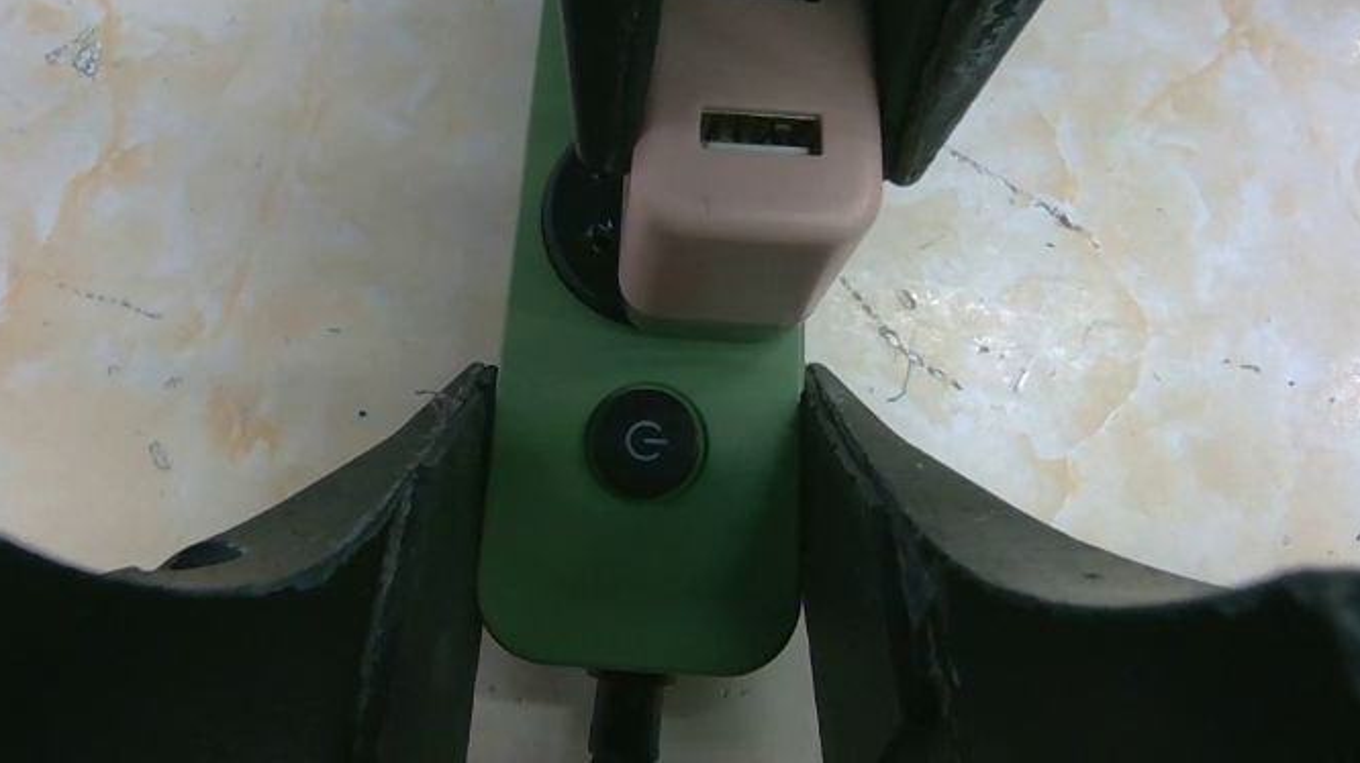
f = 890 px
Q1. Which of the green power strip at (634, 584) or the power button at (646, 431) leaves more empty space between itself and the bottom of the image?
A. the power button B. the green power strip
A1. A

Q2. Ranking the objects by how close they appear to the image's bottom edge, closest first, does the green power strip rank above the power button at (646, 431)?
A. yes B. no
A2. A

